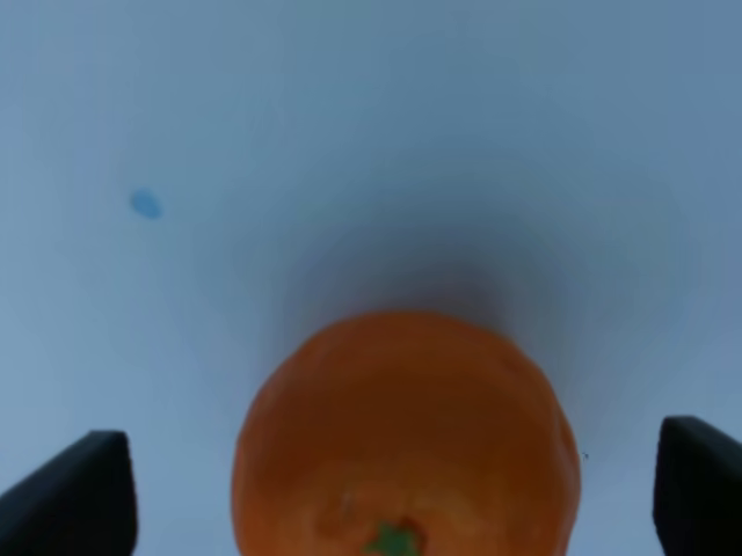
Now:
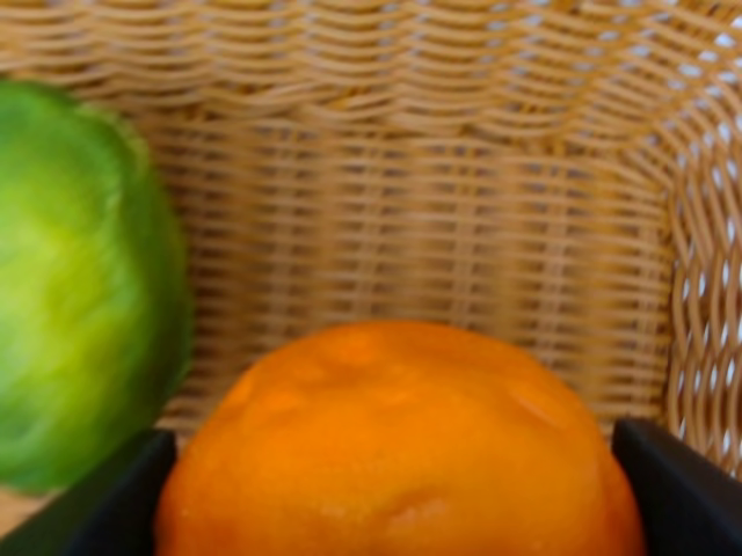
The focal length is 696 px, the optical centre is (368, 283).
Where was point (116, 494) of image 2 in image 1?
on the gripper
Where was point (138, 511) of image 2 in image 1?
on the gripper
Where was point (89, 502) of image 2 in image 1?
on the gripper
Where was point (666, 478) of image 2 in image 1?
on the gripper
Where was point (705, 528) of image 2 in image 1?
on the gripper
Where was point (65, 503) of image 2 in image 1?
on the gripper
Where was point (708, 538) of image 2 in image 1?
on the gripper
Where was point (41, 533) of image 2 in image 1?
on the gripper
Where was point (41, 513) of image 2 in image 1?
on the gripper
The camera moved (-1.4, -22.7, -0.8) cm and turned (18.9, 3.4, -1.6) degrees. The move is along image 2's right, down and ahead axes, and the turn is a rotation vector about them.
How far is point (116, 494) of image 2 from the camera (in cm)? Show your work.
In image 1: it moves with the camera, so can't triangulate
Estimated depth ≈ 10.1 cm
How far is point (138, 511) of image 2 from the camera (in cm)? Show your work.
In image 1: it moves with the camera, so can't triangulate
Estimated depth ≈ 11.0 cm
